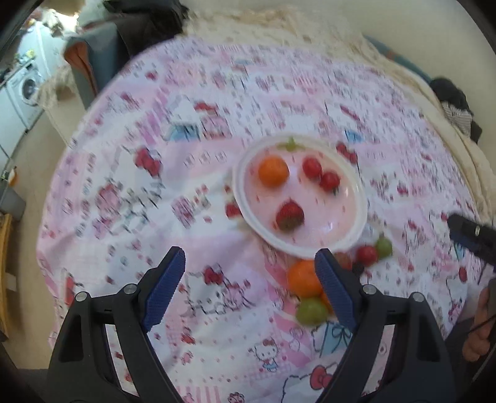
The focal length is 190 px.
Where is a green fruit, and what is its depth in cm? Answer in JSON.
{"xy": [312, 312], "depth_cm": 15.2}
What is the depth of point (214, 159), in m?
0.258
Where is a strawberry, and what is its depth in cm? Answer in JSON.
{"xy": [290, 217], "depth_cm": 21.7}
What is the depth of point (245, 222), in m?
0.220
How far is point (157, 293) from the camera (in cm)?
7.2
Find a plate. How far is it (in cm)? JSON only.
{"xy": [334, 219], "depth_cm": 25.4}
